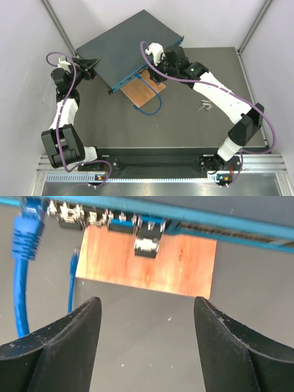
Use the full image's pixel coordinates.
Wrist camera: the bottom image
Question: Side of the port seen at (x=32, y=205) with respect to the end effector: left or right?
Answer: Left

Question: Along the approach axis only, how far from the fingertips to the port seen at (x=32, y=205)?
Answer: 19 mm

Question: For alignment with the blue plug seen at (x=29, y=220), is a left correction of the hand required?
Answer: Yes

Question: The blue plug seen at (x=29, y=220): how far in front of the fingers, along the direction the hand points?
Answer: 21 mm

